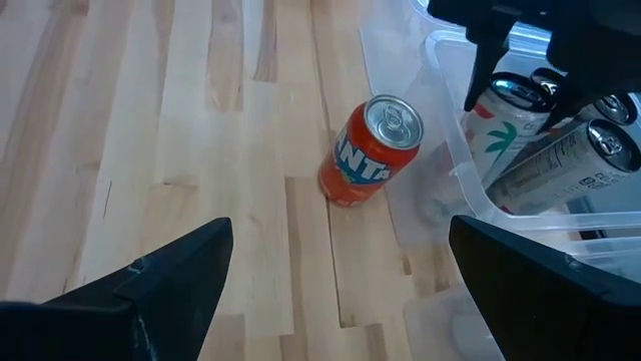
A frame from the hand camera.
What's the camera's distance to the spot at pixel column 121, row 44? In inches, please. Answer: It's roughly 14.3 in from the lens.
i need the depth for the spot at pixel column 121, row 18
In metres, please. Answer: Depth: 0.379 m.
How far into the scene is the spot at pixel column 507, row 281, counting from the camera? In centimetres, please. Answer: The spot at pixel column 507, row 281 sits about 8.1 cm away.
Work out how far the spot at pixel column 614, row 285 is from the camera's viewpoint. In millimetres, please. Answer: The depth is 62 mm.
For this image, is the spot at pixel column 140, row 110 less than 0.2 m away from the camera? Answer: no
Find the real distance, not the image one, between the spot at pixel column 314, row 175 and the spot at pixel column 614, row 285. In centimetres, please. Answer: It comes to 31.0 cm.
